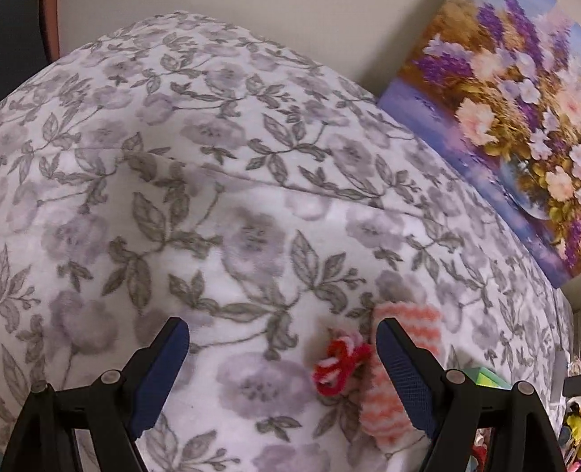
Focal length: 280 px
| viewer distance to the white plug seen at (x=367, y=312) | not in this picture |
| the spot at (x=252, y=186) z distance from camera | 25.0 centimeters |
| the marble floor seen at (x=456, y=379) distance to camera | not found |
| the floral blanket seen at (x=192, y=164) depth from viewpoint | 24.1 centimeters |
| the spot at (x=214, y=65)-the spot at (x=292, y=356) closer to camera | the spot at (x=292, y=356) |
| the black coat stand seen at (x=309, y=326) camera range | not in the image |
